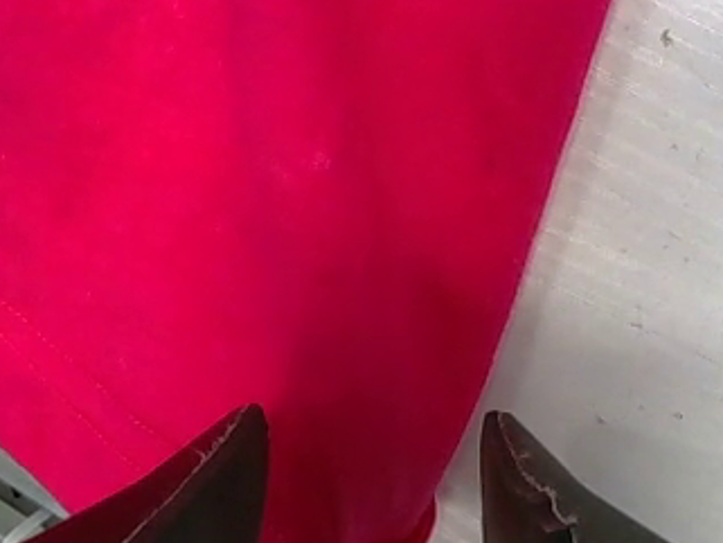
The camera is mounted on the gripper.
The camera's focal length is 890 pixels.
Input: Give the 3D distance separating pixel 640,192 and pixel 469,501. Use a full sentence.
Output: distance from pixel 640,192 to pixel 469,501 is roughly 70 mm
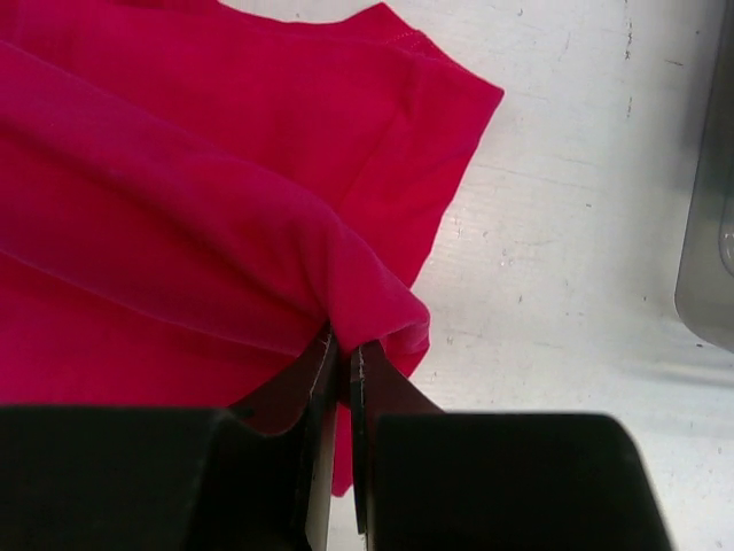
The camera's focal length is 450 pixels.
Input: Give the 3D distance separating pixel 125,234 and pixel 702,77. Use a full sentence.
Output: distance from pixel 125,234 to pixel 702,77 is roughly 323 mm
